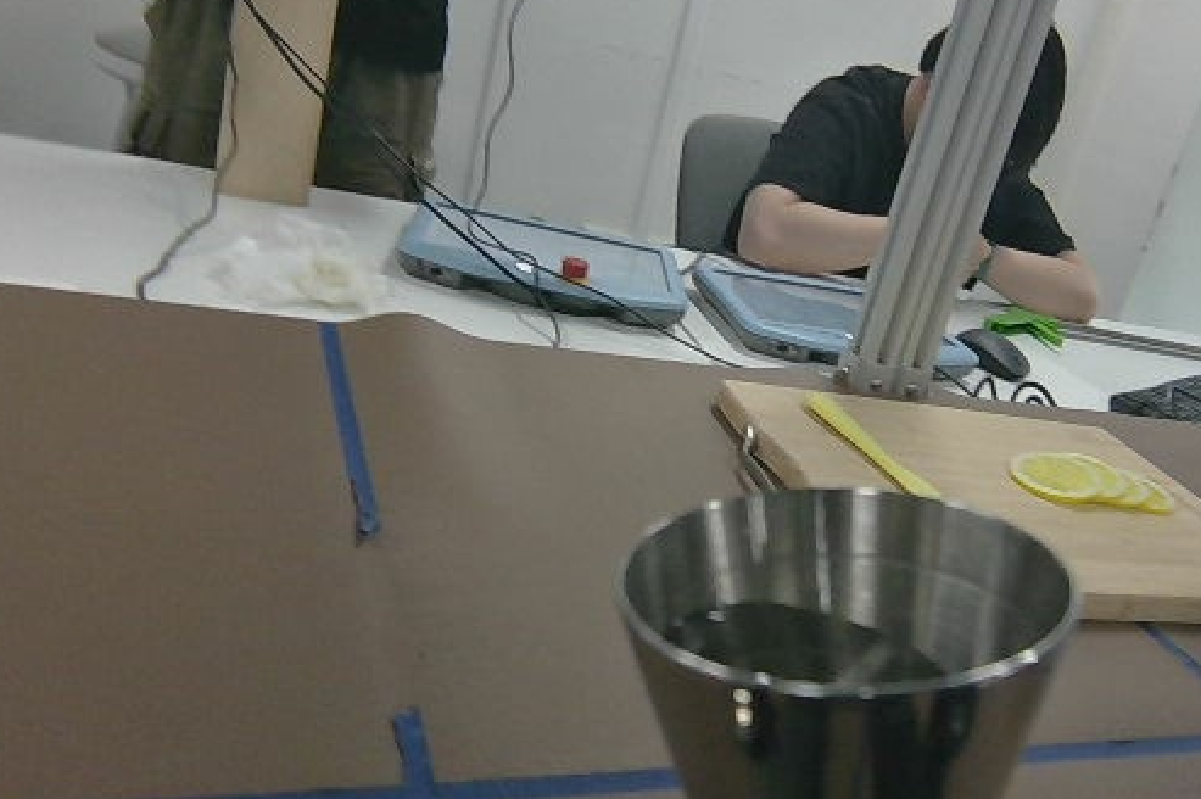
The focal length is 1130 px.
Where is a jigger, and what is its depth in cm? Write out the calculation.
Location: (878, 768)
Opposite edges: (656, 713), (1034, 713)
Apparent size = 1034 - 656 = 378 px
Physical size ≈ 6.4 cm
Depth = focal length * physical size / apparent size = 1130 * 6.4 / 378 = 19.1 cm
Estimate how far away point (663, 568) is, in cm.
21.6
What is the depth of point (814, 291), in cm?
138.6
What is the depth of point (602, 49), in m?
2.62
